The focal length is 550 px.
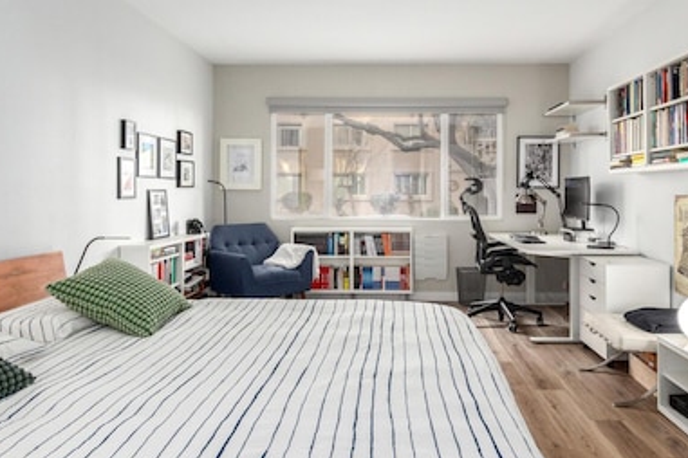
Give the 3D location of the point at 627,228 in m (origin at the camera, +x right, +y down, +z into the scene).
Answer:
(2.24, -0.01, 4.16)

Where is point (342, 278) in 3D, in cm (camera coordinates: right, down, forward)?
(0, 50, 571)

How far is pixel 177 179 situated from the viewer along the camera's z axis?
16.3 ft

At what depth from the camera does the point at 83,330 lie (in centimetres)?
246

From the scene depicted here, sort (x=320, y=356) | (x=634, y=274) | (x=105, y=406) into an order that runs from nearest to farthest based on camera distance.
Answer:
(x=105, y=406)
(x=320, y=356)
(x=634, y=274)

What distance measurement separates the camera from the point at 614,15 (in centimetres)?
396

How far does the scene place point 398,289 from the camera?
5.71 metres

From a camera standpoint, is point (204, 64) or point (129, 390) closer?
point (129, 390)

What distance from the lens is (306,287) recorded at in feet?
17.0

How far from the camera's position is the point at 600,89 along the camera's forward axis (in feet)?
15.3

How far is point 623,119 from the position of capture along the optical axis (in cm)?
377

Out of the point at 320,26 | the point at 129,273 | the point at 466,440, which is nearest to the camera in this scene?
the point at 466,440

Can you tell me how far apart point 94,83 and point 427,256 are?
3.51 m

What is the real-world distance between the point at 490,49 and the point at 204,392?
14.2 ft

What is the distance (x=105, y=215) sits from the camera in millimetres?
3728

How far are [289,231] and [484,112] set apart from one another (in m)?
2.44

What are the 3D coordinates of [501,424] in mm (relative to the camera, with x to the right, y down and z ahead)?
(417, 513, 1441)

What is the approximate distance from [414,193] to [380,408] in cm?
445

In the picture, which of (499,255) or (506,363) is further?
(499,255)

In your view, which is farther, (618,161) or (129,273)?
(618,161)

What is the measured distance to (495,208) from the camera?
5754 mm

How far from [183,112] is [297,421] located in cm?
412

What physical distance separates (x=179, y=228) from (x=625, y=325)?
3680mm
